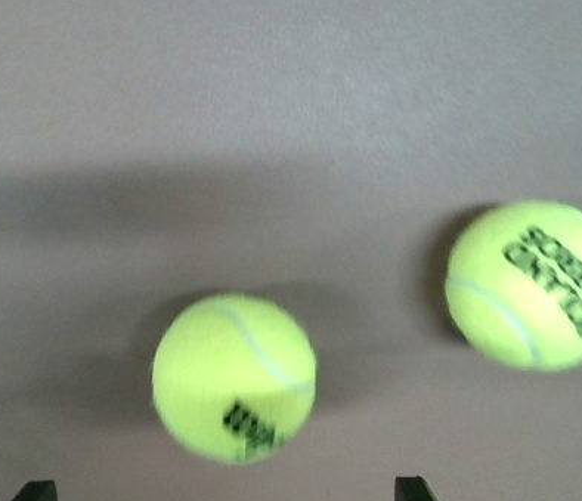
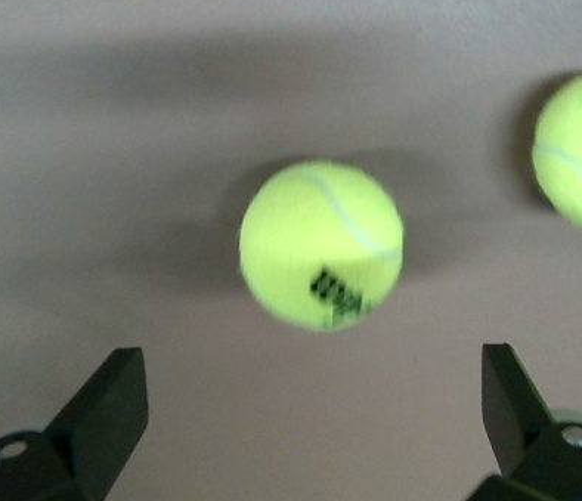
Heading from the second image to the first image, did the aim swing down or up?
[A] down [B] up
B
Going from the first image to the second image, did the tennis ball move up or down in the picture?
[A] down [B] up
B
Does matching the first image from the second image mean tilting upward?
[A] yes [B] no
A
